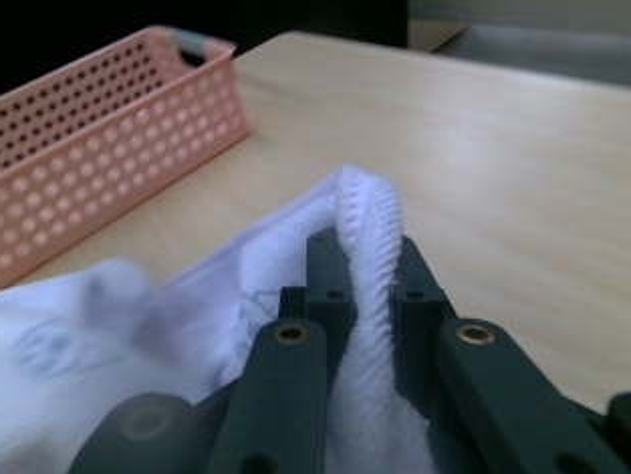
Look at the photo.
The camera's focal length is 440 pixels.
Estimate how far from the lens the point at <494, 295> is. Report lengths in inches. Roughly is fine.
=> 9 inches
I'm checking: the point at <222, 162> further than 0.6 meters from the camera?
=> no
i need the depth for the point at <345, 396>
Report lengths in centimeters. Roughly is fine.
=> 8 centimeters
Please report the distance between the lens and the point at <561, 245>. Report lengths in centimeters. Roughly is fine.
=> 25 centimeters
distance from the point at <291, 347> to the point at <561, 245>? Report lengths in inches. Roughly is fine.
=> 9 inches
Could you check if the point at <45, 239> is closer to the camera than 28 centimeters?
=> no
